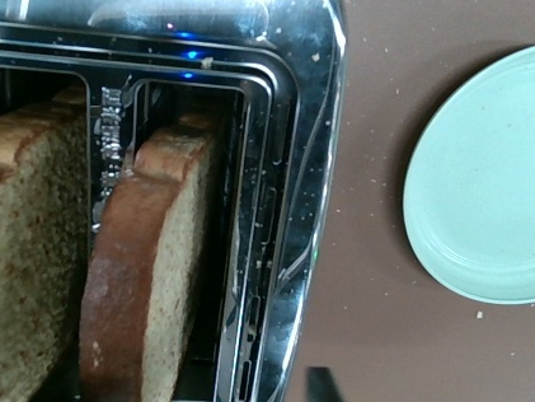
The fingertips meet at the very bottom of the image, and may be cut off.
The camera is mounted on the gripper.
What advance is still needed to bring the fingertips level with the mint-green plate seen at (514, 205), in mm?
212 mm
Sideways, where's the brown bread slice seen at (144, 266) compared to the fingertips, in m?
0.011 m to the left
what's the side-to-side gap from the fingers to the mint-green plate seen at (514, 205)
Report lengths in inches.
9.1 in to the right
